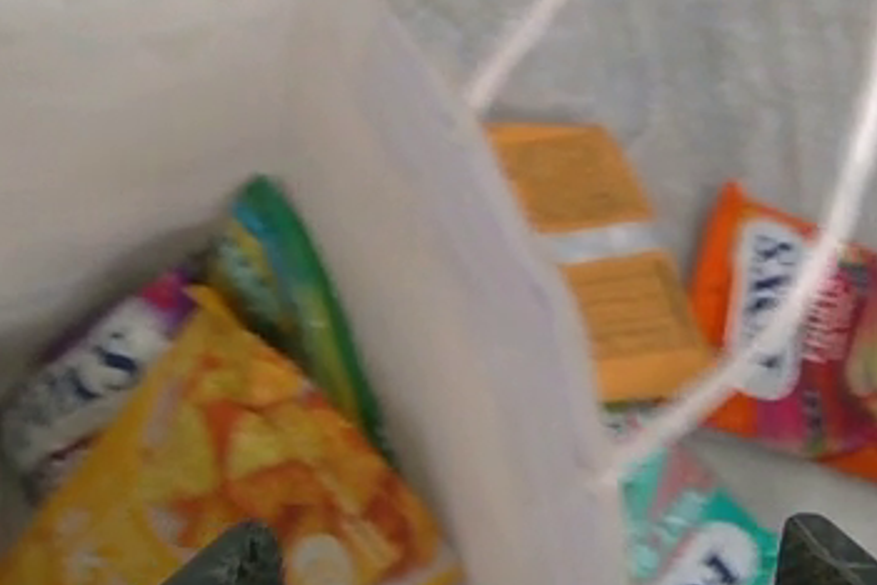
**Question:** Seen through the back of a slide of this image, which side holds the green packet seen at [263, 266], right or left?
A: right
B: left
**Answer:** A

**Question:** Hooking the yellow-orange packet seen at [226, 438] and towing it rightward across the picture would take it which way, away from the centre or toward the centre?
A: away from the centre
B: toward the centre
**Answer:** B

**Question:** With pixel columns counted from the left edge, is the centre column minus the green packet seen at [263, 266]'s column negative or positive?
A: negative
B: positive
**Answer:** B

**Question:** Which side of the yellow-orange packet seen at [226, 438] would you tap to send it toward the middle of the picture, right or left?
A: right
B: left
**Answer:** B

